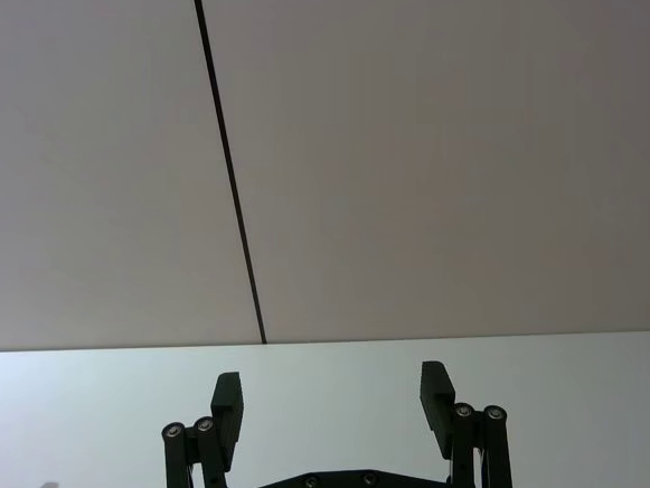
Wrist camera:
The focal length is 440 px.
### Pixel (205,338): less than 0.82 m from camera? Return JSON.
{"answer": true}

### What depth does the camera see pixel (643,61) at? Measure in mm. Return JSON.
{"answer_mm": 269}

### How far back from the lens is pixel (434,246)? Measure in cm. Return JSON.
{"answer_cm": 36.2}

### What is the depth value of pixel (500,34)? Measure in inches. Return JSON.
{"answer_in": 10.3}

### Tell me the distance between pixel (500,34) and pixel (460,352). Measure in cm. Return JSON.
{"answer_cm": 27.7}

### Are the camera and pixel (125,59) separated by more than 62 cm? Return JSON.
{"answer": false}

